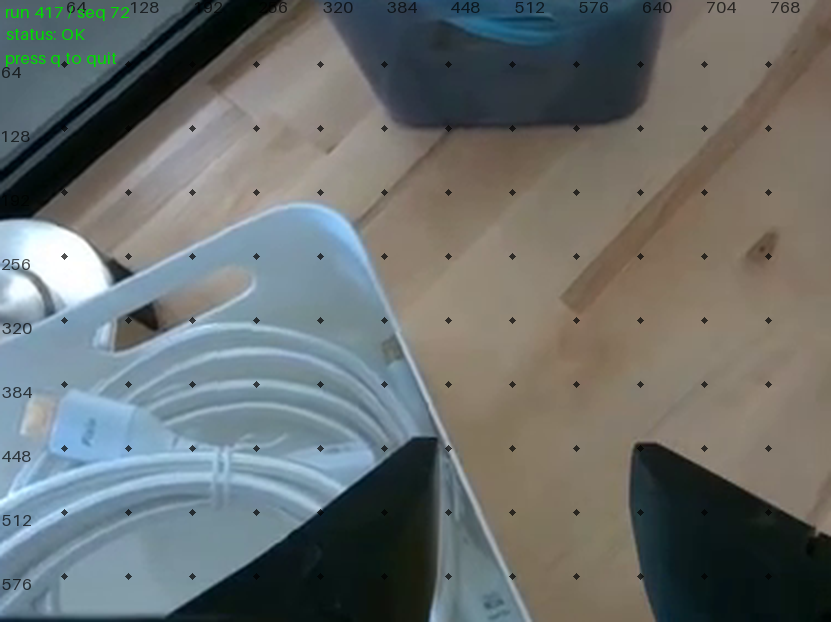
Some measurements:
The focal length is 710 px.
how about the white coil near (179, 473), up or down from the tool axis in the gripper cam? down
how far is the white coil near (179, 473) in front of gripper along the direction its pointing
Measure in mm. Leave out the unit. 81
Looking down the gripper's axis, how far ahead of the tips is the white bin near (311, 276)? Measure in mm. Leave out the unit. 136
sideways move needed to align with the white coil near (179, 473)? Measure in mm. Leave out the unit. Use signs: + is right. -93
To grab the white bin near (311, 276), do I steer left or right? left
